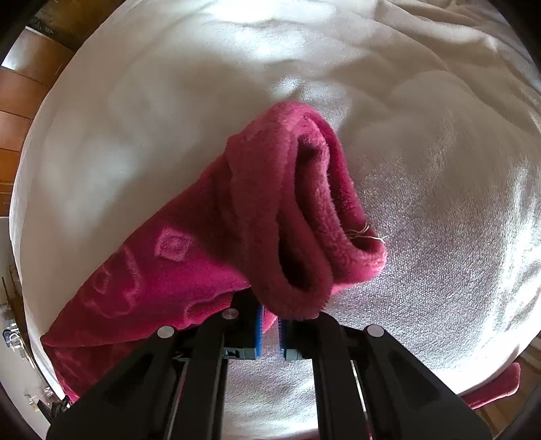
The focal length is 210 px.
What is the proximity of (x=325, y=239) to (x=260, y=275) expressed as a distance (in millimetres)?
25

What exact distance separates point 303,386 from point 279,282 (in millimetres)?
117

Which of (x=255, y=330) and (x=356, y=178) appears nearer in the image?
(x=255, y=330)

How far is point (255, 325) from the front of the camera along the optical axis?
7.3 centimetres

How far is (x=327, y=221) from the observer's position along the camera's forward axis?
71mm

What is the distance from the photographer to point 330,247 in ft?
0.230

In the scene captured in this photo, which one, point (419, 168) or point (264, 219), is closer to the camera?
point (264, 219)

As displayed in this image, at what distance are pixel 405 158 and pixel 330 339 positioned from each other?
111mm

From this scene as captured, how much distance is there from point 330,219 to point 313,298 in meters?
0.028

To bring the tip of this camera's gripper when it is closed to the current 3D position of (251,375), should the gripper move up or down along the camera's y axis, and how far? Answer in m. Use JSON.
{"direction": "down", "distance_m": 0.077}

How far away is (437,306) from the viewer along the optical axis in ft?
0.332

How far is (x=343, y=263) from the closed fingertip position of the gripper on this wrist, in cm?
6.9

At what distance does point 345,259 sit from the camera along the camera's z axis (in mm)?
69

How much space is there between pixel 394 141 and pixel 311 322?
0.370 ft

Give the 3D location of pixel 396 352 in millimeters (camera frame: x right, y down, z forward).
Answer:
(43, 43, 51)

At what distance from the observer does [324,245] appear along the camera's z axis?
71 millimetres

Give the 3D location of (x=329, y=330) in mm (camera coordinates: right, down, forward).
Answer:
(22, 38, 65)

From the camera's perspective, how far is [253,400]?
0.417ft

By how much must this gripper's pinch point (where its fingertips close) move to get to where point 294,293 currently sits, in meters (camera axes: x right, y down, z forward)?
(0.008, -0.014, -0.063)

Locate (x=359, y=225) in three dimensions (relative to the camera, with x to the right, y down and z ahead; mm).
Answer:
(37, 1, 78)

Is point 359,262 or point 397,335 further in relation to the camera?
point 397,335

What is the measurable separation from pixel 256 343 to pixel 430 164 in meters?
0.139

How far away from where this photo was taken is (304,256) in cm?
6.8

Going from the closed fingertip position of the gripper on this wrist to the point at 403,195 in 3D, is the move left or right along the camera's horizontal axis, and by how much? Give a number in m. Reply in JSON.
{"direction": "right", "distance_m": 0.081}

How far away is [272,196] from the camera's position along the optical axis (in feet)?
0.223
